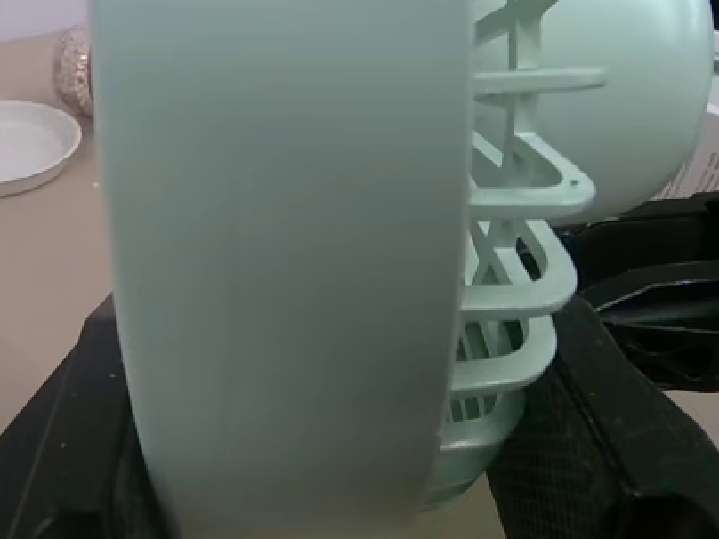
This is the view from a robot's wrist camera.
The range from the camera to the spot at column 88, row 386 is 2.6 inches.
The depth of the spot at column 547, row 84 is 2.5 inches.
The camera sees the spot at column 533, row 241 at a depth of 2.8 inches.
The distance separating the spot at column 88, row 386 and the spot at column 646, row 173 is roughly 3.6 inches.
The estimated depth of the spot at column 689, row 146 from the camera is 4.7 inches.
